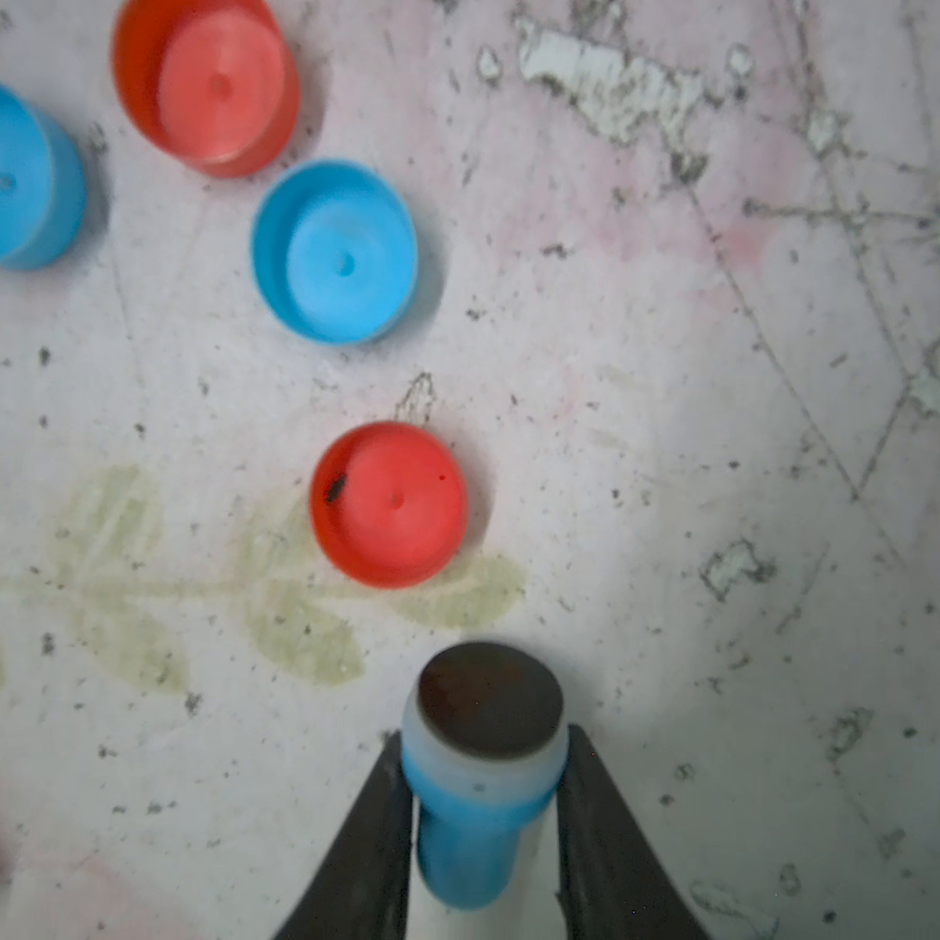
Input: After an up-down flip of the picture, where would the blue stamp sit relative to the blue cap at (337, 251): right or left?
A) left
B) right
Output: B
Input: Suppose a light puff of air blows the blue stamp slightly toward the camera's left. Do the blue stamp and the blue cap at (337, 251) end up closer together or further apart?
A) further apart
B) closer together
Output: B
